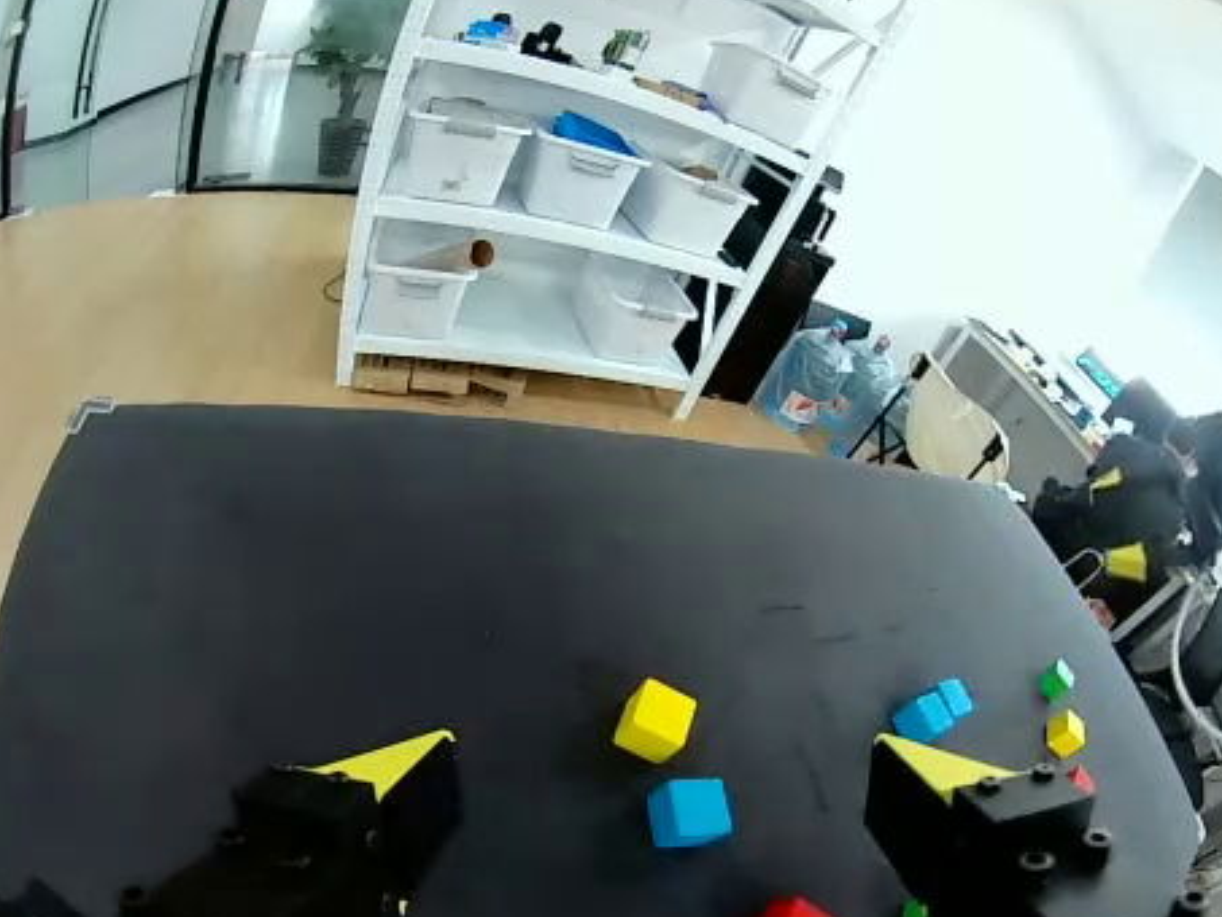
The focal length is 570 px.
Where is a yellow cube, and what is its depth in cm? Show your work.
Pixel: (656, 721)
Opposite edges: (623, 706), (686, 738)
Span in the image = sqrt((686 - 623)^2 + (738 - 706)^2) = 71 px
Real span ≈ 3.6 cm
Distance = focal length * real span / span in the image = 570 * 3.6 / 71 = 28.9 cm
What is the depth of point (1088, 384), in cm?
217.6
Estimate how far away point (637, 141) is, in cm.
150.2
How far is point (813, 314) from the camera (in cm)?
226.4
